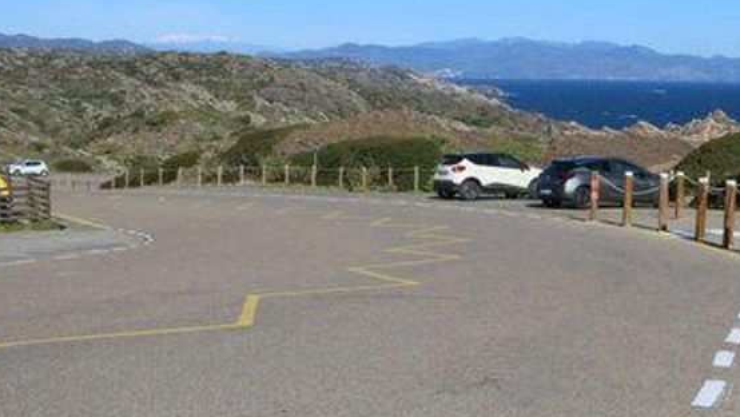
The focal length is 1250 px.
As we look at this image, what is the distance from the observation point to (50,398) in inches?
348

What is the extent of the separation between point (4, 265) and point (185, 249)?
4.09 metres

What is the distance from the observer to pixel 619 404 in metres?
8.80

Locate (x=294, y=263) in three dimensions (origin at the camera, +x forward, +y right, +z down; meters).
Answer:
(19.06, -1.15, 0.85)

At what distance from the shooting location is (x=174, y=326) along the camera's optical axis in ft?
40.4

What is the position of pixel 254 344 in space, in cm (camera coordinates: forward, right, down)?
(1126, -104, 122)

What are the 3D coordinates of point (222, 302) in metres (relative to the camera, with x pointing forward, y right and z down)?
(14.20, -1.68, 1.07)

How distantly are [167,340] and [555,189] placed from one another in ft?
77.1

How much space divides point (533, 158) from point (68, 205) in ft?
71.0

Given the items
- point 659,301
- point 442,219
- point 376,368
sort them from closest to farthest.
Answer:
point 376,368 < point 659,301 < point 442,219

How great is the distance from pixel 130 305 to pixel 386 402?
594 cm

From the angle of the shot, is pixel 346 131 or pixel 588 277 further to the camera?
pixel 346 131

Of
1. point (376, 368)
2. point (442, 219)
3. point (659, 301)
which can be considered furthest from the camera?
point (442, 219)

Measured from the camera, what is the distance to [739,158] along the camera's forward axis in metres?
39.3

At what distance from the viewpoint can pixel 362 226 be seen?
91.9 ft

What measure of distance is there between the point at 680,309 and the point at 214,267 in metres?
7.41

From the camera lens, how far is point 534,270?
17.9m

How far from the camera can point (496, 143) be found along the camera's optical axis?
63.4 metres

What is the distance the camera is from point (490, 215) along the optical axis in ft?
103

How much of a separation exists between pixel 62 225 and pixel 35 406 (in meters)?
24.1

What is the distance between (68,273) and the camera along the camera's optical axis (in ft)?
58.5

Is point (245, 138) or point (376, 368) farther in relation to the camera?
point (245, 138)

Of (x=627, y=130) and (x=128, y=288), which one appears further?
(x=627, y=130)
